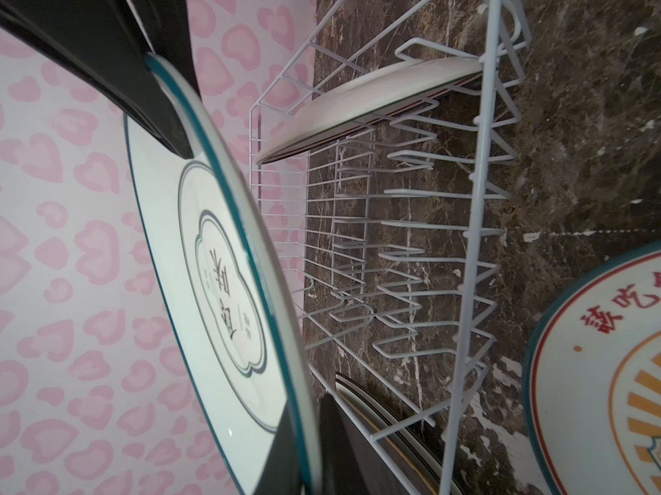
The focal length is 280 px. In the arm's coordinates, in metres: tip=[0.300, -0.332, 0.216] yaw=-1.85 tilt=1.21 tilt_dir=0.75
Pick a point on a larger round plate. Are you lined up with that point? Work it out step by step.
Larger round plate: pixel (621, 377)
Where the gripper would land if it went straight down: (583, 342)
Error right in the image ≈ 0.013 m
Error up in the image ≈ -0.016 m
Image right, in the arm's axes = (cos(yaw), sin(yaw)) = (cos(-1.85), sin(-1.85)) = (-0.276, -0.961)
Image up, in the arm's axes = (-sin(yaw), cos(yaw)) = (0.961, -0.276)
Move = error right × image right + error up × image up = 0.013 × (-0.276, -0.961) + (-0.016) × (0.961, -0.276) = (-0.019, -0.008) m
New position = tip + move = (0.300, -0.332) + (-0.019, -0.008) = (0.281, -0.340) m
Distance to move = √((-0.019)² + (-0.008)²) = 0.021 m
Lined up (within 0.02 m)? 0.021 ≥ 0.02, so no
